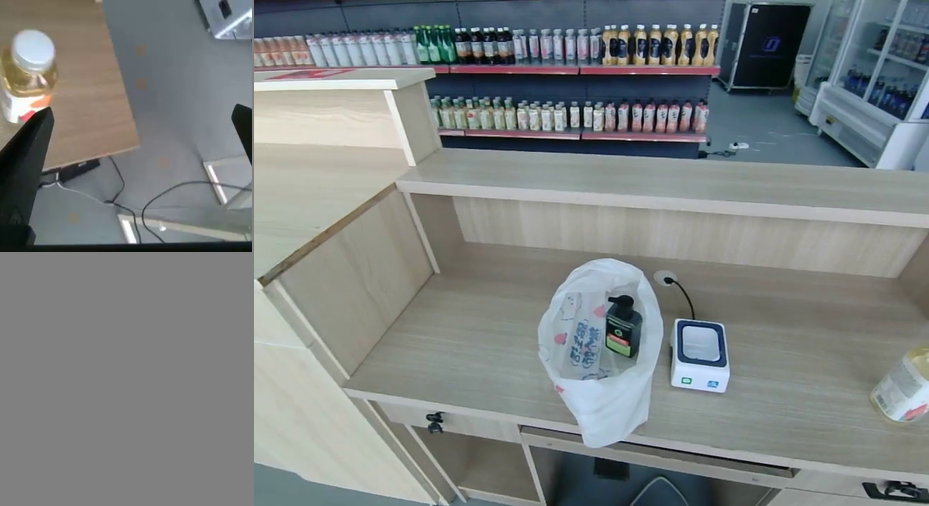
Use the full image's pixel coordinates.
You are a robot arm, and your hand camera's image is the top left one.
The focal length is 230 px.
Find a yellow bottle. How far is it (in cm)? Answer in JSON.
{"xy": [27, 77], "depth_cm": 23.4}
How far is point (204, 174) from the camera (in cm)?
153.5
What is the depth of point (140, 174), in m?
1.293
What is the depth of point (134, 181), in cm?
126.4
